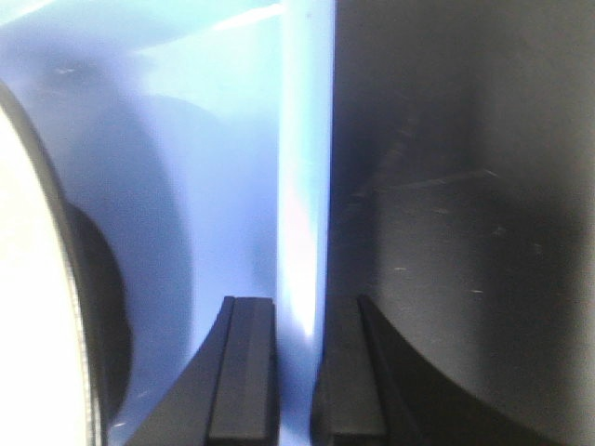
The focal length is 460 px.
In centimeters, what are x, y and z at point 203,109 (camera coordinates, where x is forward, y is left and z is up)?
(18.0, 3.6, 3.9)

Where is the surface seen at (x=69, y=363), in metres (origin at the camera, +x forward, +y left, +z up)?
(0.163, 0.080, -0.054)

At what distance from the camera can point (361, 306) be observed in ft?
0.335

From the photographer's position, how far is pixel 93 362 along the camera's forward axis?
0.110 m

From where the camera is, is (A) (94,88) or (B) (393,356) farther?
(A) (94,88)

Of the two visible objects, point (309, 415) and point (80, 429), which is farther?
point (80, 429)

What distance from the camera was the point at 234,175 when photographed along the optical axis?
0.578 feet

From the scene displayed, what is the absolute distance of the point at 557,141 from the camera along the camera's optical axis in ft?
0.477

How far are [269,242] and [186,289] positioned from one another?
1.61 inches

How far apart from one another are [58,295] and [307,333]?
0.379 feet

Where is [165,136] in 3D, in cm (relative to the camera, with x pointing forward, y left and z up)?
(18.6, 5.2, 2.9)

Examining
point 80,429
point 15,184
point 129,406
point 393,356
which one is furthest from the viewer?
point 129,406

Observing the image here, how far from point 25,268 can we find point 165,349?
61 millimetres

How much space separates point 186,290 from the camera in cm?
18.5

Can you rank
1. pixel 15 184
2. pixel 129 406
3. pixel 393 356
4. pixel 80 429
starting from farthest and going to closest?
pixel 129 406 > pixel 15 184 > pixel 80 429 > pixel 393 356

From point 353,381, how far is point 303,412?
21 millimetres

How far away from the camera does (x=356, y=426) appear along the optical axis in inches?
2.82

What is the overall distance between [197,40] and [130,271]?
0.098 metres

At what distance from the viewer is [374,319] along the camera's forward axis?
9.8 centimetres

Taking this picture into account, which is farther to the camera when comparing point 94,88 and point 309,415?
point 94,88

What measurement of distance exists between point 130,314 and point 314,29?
142 mm

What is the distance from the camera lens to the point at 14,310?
0.179 meters

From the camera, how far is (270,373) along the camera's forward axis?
83 millimetres
